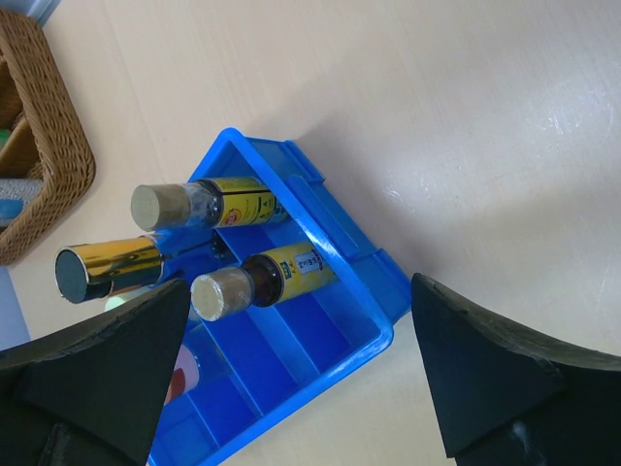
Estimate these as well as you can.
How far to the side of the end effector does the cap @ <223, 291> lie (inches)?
Estimate: 1.8 in to the left.
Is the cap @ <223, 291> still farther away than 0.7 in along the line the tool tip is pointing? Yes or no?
yes
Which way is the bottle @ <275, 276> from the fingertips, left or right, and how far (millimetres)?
Approximately 19 mm to the left.
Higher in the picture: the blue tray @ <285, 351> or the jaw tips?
The jaw tips are higher in the picture.
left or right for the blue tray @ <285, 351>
Easy: left.
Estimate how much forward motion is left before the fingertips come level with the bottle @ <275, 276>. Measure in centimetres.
That'd be 6.2 cm.
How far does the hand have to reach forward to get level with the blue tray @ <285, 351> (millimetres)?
79 mm from the fingertips.
